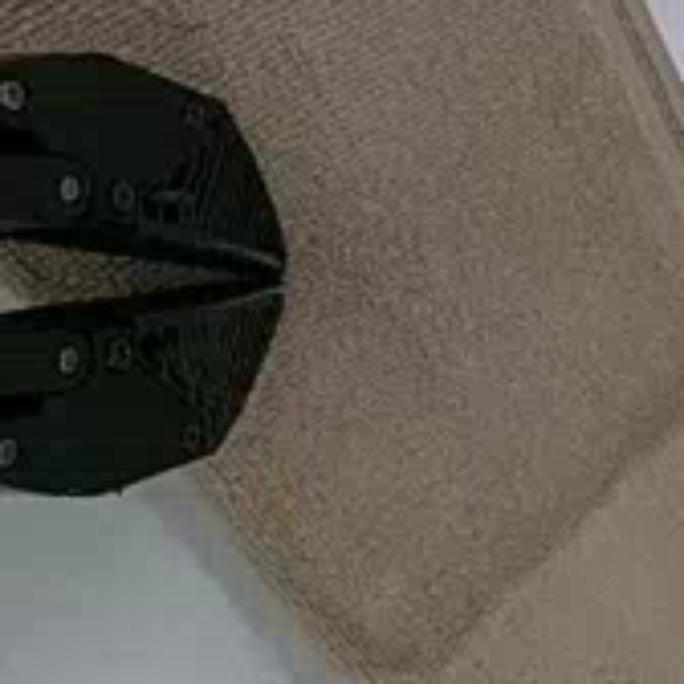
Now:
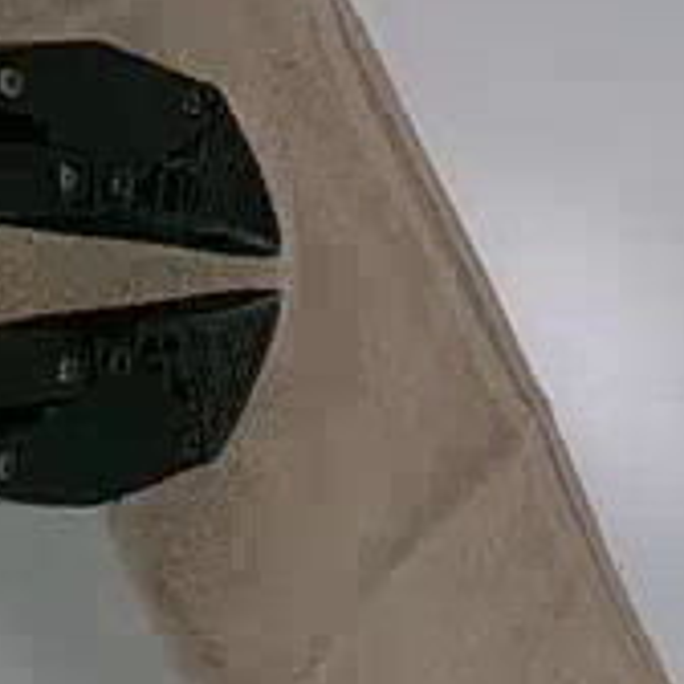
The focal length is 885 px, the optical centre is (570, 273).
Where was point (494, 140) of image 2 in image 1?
out of view
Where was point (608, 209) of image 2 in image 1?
out of view
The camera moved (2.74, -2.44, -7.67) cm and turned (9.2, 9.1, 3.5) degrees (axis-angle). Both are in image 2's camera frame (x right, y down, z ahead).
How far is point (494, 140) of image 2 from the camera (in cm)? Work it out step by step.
Same point in image 1: out of view, so can't triangulate
Estimated depth ≈ 37.2 cm
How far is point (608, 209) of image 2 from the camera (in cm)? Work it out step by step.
Same point in image 1: out of view, so can't triangulate
Estimated depth ≈ 41.5 cm
